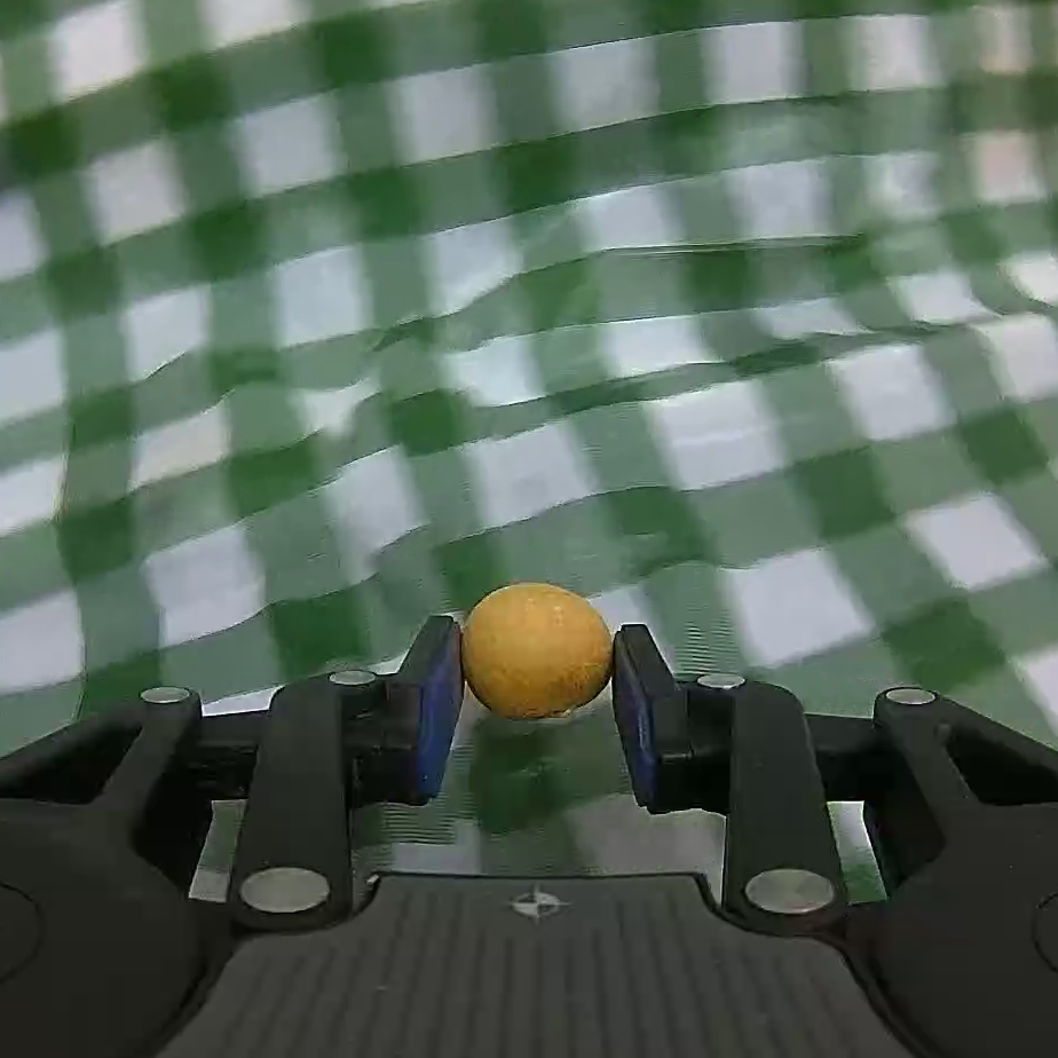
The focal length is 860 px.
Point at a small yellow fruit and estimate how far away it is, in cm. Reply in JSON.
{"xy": [536, 647], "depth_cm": 12.8}
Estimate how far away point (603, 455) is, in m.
0.243
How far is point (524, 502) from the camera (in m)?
0.230
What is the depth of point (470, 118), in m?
0.288
